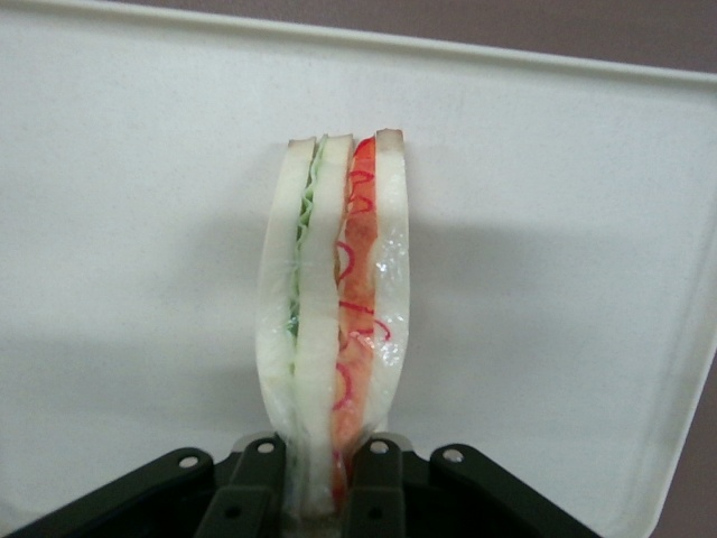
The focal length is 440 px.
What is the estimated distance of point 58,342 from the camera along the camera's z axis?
0.21 meters

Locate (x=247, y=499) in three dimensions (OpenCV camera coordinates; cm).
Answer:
(-2.4, 4.7, 9.0)

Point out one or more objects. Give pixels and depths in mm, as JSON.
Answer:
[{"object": "sandwich", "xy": [337, 315], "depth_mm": 129}, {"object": "tray", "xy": [136, 224], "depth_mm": 195}]

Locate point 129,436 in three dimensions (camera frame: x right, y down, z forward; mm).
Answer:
(-120, 83, 223)

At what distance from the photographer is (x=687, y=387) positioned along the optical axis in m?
0.23

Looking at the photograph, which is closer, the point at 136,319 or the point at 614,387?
the point at 136,319

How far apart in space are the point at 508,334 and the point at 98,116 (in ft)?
0.70

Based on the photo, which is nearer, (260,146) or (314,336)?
(314,336)

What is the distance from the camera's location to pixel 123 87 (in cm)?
18.0

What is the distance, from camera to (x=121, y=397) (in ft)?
0.71

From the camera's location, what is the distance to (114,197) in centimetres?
19.1

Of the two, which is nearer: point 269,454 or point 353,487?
point 353,487

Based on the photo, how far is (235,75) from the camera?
0.594ft

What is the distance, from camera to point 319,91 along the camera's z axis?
0.18 m

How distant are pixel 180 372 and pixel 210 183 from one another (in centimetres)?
9.5

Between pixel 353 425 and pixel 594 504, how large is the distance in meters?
0.21

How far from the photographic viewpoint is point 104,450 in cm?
22.4

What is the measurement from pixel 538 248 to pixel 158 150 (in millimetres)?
179
